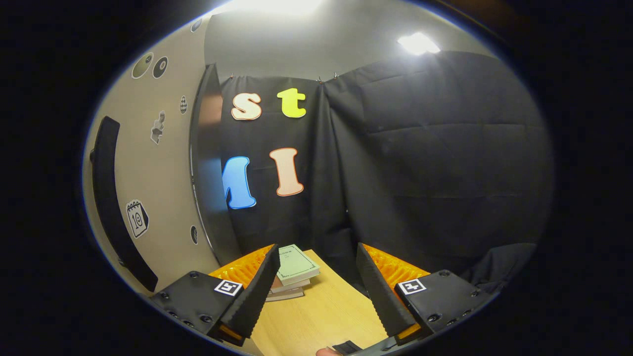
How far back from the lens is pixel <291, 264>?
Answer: roughly 0.115 m
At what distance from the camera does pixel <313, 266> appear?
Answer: roughly 0.108 m
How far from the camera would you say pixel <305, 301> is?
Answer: roughly 0.091 m
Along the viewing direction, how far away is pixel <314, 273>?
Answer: roughly 0.105 m
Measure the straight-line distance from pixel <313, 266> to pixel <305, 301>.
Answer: roughly 0.037 m
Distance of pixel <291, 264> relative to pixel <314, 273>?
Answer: roughly 0.022 m
